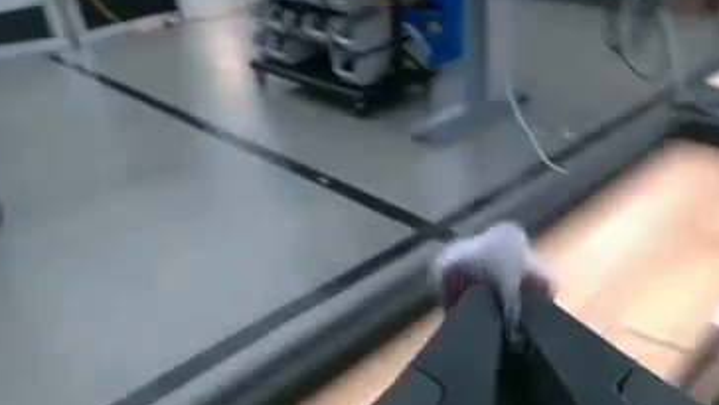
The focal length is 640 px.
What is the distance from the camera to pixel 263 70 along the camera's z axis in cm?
346.6

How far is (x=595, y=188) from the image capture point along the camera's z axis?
41.1 centimetres

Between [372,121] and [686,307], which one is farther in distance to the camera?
[372,121]

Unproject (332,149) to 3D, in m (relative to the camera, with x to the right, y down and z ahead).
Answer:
(-0.100, -0.220, 2.688)

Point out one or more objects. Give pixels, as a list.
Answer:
- thin pink-tipped makeup brush (482, 263)

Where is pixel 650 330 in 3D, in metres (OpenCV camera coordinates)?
(0.141, 0.062, 0.292)

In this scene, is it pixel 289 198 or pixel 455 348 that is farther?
pixel 289 198

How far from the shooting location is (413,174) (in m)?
2.408

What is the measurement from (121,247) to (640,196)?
6.556ft

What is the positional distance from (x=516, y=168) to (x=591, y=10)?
94.50 inches

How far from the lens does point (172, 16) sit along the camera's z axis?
4.523 m

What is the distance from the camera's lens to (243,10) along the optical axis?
4.934 metres

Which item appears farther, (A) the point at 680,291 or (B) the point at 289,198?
(B) the point at 289,198

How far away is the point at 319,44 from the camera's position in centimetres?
308.3

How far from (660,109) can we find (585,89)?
268.1 cm

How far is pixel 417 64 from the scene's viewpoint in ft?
9.979

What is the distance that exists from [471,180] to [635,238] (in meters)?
1.966

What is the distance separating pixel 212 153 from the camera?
2761mm
